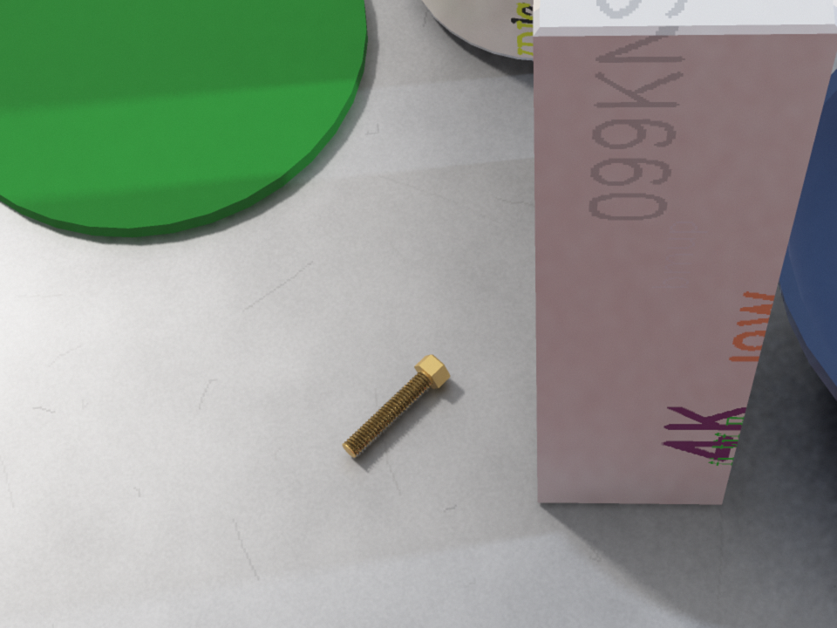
Is it the case that pixel (774, 92) is closer to the camera than pixel (0, 282)?
[A] Yes [B] No
A
Length of the straight line joining the bolt at (398, 403) and pixel (815, 185)?
[A] 5 cm [B] 9 cm [C] 3 cm [D] 17 cm
B
What distance is the bolt at (398, 403) from the camera at?
[A] 60 cm [B] 35 cm
B
Estimate the real-world distance between pixel (0, 282) and pixel (540, 498).
[A] 53 cm [B] 26 cm [C] 13 cm
C
Let me know whether pixel (17, 402) is farther from the camera than 70 cm.
[A] Yes [B] No
B
What's the z-distance of pixel (535, 623) from the camera?
[A] 33 cm [B] 19 cm
A
